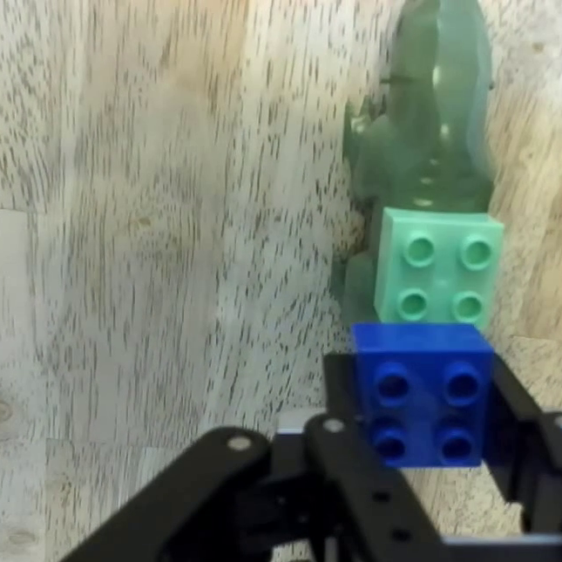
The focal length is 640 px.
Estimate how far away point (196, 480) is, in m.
0.107
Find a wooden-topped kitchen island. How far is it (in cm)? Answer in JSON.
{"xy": [129, 260], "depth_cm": 24.6}
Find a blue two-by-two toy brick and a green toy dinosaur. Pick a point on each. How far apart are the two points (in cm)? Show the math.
Blue two-by-two toy brick: at (425, 400), depth ~ 15.5 cm
Green toy dinosaur: at (439, 130), depth ~ 18.7 cm
Gap across the image ~ 7.6 cm
Depth gap = 18.7 - 15.5 = 3.2 cm
Distance = sqrt(gap across the image**2 + depth gap**2) = sqrt(7.6**2 + 3.2**2) = 8.2 cm
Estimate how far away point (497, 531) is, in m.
0.320
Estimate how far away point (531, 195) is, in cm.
25.2
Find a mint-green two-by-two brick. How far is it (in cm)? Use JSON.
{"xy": [439, 267], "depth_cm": 18.2}
